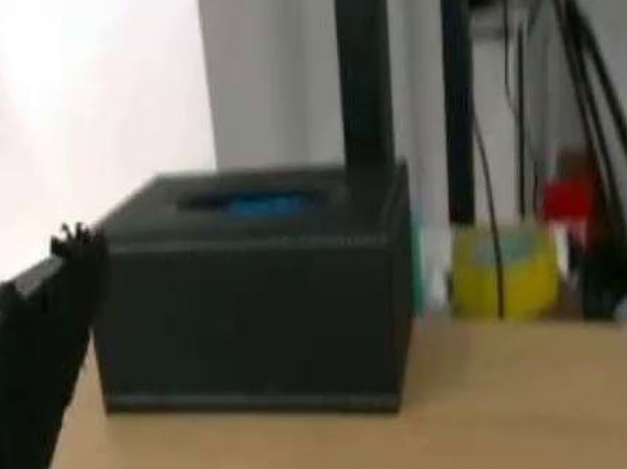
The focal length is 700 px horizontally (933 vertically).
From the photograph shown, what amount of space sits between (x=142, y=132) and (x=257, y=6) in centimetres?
13.1

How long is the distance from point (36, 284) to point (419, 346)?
0.412m

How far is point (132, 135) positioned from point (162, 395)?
20.8 cm

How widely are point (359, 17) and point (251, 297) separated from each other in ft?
0.908

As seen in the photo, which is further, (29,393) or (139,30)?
(139,30)

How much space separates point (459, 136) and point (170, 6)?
2.366 ft

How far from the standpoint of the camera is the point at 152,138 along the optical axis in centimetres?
58.7

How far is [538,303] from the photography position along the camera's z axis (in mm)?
810

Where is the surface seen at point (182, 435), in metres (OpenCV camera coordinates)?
(-0.081, 0.094, 0.437)

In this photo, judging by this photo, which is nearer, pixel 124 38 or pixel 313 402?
pixel 313 402

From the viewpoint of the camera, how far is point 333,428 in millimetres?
422

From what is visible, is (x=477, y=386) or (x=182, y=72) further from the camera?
(x=182, y=72)

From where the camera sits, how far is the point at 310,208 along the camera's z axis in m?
0.445

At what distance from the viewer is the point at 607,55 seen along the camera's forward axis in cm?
258.1

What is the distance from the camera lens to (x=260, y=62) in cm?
62.8

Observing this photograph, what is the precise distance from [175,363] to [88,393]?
9.5 cm

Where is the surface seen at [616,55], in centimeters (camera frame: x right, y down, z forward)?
(113.5, -50.3, 257.4)

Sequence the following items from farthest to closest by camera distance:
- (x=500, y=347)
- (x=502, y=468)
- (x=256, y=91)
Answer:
(x=256, y=91), (x=500, y=347), (x=502, y=468)

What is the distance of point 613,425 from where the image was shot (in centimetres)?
40.0

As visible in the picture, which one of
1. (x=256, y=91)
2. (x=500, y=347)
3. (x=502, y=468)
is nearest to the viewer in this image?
(x=502, y=468)

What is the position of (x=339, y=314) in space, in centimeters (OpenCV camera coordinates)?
(1.6, 3.6, 41.0)

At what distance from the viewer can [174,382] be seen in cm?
44.6

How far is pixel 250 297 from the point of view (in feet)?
1.376
